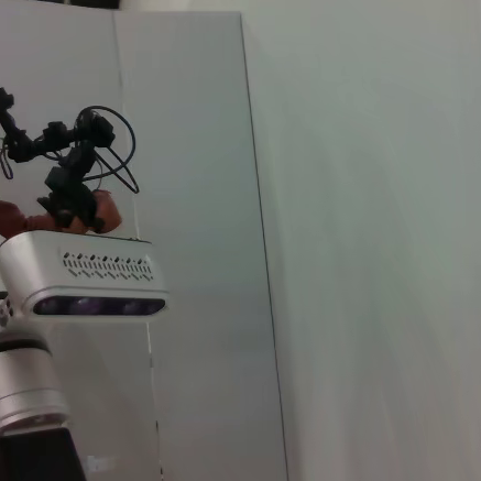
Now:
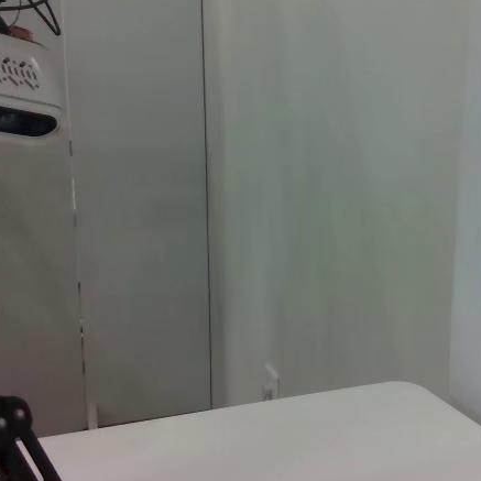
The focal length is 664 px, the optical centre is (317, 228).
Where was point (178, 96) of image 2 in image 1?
[243, 236]
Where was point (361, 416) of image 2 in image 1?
out of view
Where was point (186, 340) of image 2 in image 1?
[262, 475]
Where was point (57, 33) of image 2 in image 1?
[136, 191]
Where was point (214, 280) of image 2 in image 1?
[285, 410]
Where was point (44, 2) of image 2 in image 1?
[123, 167]
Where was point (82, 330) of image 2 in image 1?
[161, 472]
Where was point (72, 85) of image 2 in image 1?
[147, 236]
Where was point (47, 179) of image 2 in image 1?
[127, 325]
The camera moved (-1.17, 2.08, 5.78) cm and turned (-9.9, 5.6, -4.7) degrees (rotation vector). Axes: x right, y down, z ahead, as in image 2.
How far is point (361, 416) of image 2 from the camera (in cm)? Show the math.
Match in image 1: out of view, so can't triangulate
Depth ≈ 81.3 cm
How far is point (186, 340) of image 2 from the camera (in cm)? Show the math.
Match in image 1: (262, 475)
Lens distortion: small
Without the rotation = (262, 475) rotated by (9.9, -5.6, 4.7) degrees = (185, 346)
Shift in y = 346 − 340 = 6 px, too small to triangulate
Depth ≈ 158.4 cm
